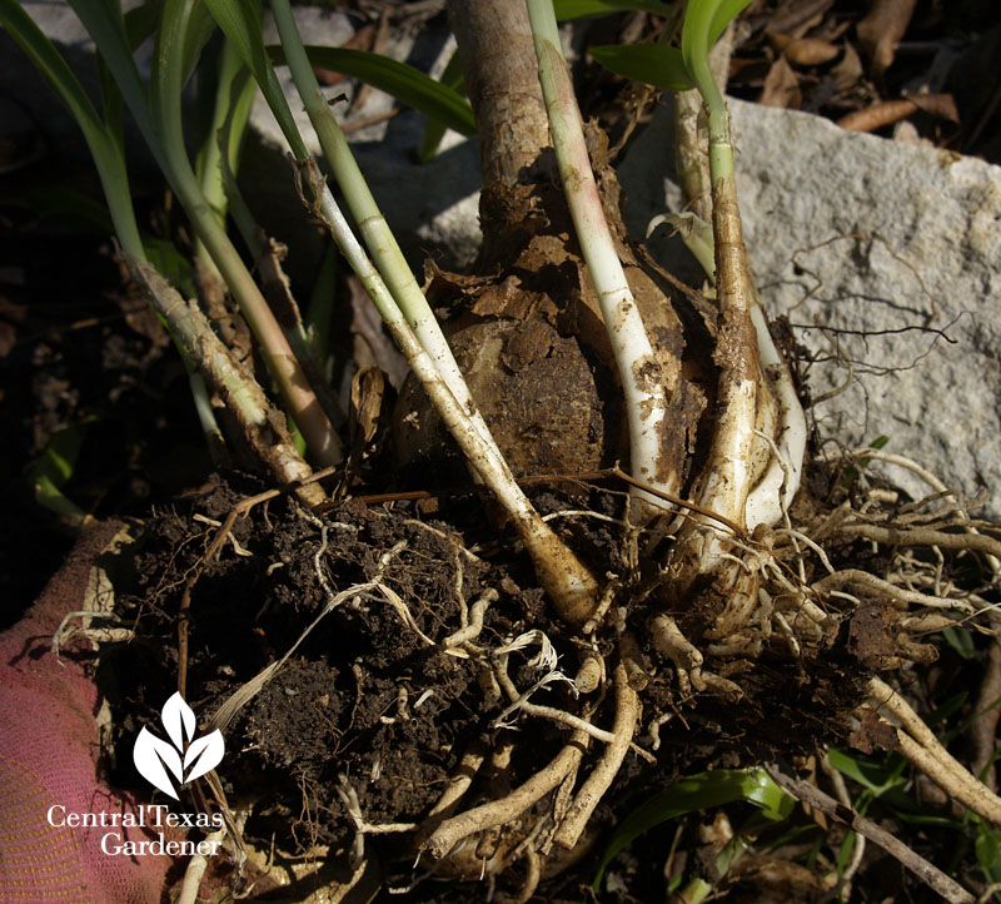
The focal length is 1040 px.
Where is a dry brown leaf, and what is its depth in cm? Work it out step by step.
Pixel: (900, 112)
Opposite edges: (837, 123), (955, 103)
Span in pixels = sqrt((955 - 837)^2 + (123 - 103)^2) = 120 px
Real span: about 4.7 cm
Distance = focal length * real span / span in pixels = 1040 * 4.7 / 120 = 40.7 cm
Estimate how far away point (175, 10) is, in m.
0.27
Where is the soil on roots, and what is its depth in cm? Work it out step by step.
Pixel: (413, 674)
Opposite edges: (106, 655), (845, 724)
Span in pixels = sqrt((845 - 106)^2 + (724 - 655)^2) = 742 px
Real span: about 18.7 cm
Distance = focal length * real span / span in pixels = 1040 * 18.7 / 742 = 26.2 cm
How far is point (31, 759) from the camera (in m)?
0.25
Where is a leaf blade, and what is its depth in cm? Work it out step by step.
Pixel: (396, 83)
Opposite edges: (268, 48), (476, 120)
Span in pixels = sqrt((476 - 268)^2 + (120 - 48)^2) = 220 px
Real span: about 6.9 cm
Distance = focal length * real span / span in pixels = 1040 * 6.9 / 220 = 32.6 cm
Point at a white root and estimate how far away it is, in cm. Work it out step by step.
Pixel: (604, 763)
Opposite edges: (567, 848), (624, 666)
Span in pixels = sqrt((624 - 567)^2 + (848 - 666)^2) = 191 px
Real span: about 4.5 cm
Distance = focal length * real span / span in pixels = 1040 * 4.5 / 191 = 24.5 cm
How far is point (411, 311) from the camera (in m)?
0.26
